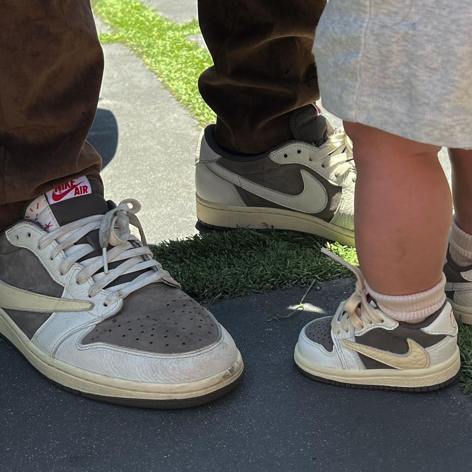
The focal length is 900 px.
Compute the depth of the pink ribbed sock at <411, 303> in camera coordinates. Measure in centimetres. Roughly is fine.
Close to 79 cm.
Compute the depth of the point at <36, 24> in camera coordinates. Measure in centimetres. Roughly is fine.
Close to 81 cm.
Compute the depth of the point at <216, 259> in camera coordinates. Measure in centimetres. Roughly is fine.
Close to 107 cm.
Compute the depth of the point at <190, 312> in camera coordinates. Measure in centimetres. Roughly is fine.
Close to 85 cm.
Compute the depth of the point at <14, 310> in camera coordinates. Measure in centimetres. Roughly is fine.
Close to 89 cm.
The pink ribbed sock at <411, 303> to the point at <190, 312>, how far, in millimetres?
I'd say 205 mm.
